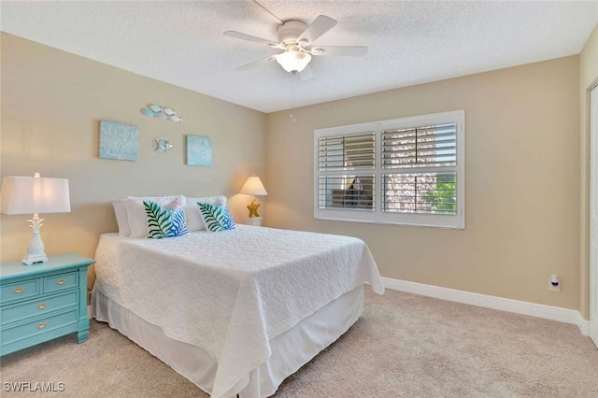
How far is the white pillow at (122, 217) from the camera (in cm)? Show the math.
Edge pixels: (119, 199), (123, 236)
Real size ≈ 37.1 cm
Size in pixels = √((123 - 119)² + (236 - 199)²) = 37 px
Focal length ≈ 290 px
Distance = focal length × real size / size in pixels = 290 × 37.1 / 37 = 290.8 cm
